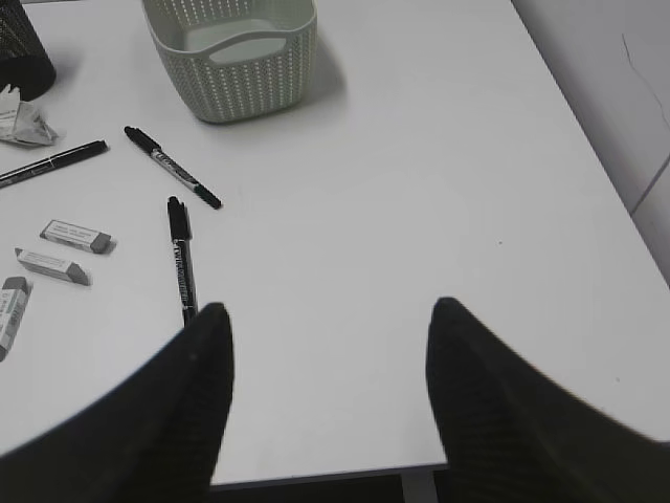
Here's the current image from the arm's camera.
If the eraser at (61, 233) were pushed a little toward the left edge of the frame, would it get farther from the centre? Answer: Yes.
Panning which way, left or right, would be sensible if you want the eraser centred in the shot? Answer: Left.
